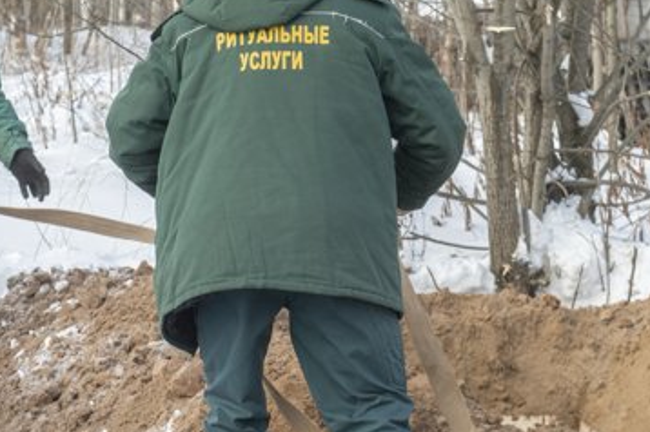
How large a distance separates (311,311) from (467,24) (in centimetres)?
278

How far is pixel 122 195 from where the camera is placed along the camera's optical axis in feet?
27.7

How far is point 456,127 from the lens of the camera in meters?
3.49

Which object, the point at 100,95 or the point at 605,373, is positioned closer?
the point at 605,373

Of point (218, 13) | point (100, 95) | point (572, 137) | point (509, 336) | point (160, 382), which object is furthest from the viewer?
point (100, 95)

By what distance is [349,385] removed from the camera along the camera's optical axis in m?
3.36

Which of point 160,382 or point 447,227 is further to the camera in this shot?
point 447,227

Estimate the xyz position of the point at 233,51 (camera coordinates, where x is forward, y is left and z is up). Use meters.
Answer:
(3.31, 0.23, 0.42)

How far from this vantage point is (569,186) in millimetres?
6920

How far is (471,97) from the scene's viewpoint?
28.6 feet

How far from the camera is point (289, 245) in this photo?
3205 millimetres

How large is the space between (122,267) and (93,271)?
0.50 feet

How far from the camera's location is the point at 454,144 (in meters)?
3.51

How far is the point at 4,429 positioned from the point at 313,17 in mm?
2379

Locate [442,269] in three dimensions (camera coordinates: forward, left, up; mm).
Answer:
(6459, -580, -266)

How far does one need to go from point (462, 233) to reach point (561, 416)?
8.08 ft

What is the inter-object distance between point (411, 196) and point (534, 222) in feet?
9.76

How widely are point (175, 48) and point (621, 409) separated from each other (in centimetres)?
265

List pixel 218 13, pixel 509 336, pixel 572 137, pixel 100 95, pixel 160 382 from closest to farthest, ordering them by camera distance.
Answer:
pixel 218 13 < pixel 160 382 < pixel 509 336 < pixel 572 137 < pixel 100 95

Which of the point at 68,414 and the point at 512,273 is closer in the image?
the point at 68,414

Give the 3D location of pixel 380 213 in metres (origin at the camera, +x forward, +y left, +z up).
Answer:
(3.34, -0.14, 0.01)

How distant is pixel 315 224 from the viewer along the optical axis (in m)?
3.21

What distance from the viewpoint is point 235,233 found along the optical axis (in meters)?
3.24
